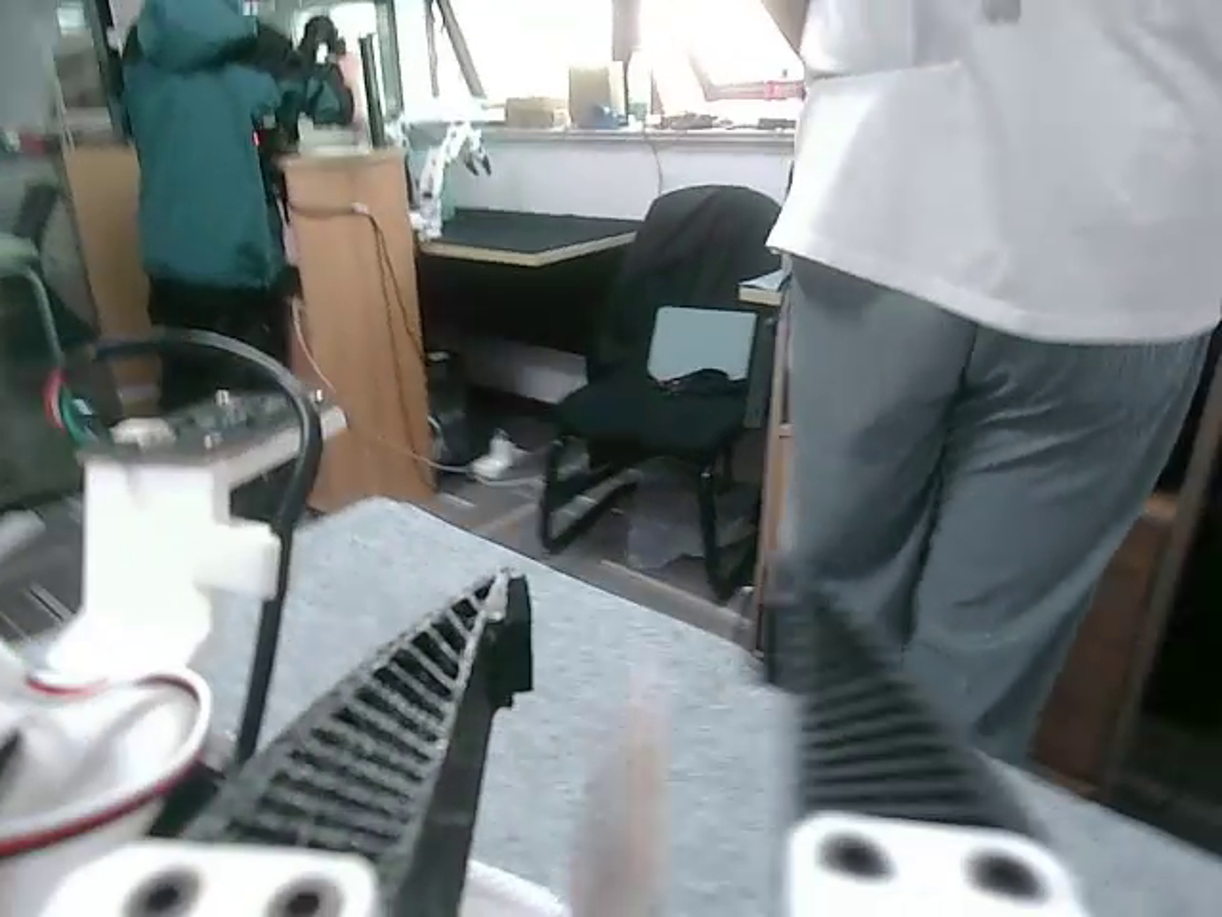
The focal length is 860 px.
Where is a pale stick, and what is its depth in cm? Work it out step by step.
Position in the image: (625, 812)
Edges: (587, 797), (667, 801)
Apparent size = √((667 - 587)² + (801 - 797)²) = 80 px
Physical size ≈ 4.1 cm
Depth = focal length · physical size / apparent size = 860 · 4.1 / 80 = 44.1 cm
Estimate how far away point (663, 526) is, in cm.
186.7
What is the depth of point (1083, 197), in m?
0.565
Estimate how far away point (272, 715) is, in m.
0.502
